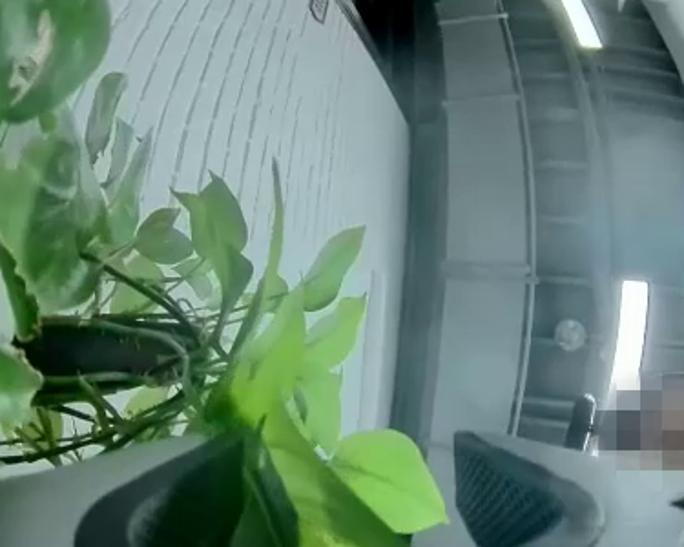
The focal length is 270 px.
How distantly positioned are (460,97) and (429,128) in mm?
435

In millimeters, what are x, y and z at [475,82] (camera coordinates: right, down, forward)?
(1029, -1537, 1849)

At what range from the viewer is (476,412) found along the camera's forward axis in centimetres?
161.3

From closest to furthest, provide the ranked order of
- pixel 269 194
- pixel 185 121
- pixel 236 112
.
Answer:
pixel 185 121
pixel 236 112
pixel 269 194

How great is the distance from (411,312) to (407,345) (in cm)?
28.0

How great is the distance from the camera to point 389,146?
6.163 feet

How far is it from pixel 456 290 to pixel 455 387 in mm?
673

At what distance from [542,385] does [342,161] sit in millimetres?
2040

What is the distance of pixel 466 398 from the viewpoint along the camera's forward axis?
1661mm

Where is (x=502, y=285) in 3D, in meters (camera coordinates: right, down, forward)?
(1.049, 0.063, 1.644)

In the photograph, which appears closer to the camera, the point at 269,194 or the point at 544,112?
the point at 269,194

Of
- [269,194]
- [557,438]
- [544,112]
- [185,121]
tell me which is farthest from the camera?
[544,112]

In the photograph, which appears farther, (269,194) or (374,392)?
(374,392)

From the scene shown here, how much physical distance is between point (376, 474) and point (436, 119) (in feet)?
8.90

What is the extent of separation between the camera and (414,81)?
7.876ft

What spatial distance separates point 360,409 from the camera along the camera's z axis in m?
1.62

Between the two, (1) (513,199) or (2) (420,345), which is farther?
(2) (420,345)

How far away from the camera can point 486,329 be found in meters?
1.66

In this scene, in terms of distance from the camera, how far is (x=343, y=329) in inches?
15.07

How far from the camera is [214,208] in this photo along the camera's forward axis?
0.39 metres

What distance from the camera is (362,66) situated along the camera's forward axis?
146.9 centimetres

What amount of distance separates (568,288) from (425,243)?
3.822ft

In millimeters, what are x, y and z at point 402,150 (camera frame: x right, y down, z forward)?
(479, -1007, 2135)
